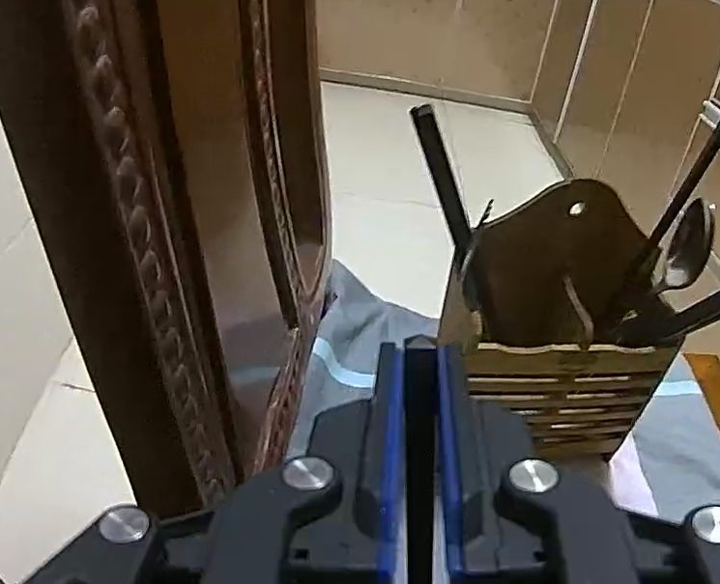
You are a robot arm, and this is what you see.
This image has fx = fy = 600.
As seen in the photo, which lies farther from the camera: pixel x=356, y=265 or the wooden utensil holder at x=558, y=360?
1: pixel x=356, y=265 2: the wooden utensil holder at x=558, y=360
1

What's the camera's distance to pixel x=336, y=310?
1: 479 mm 2: 989 mm
1

I want to know how far pixel x=577, y=499 is from the camera.
1: 136 mm 2: 76 mm
2

Estimate how far from the lens pixel x=422, y=188 is.
1: 14105 mm 2: 1632 mm 3: 3349 mm 4: 6873 mm
2

Estimate the true distance between the wooden utensil holder at x=558, y=360 and pixel x=431, y=56.
1: 1039 mm 2: 2028 mm
2

If I'm looking through this camera, how far away is pixel x=431, y=56?
1: 3104 mm 2: 1450 mm 3: 991 mm 4: 2121 mm
4

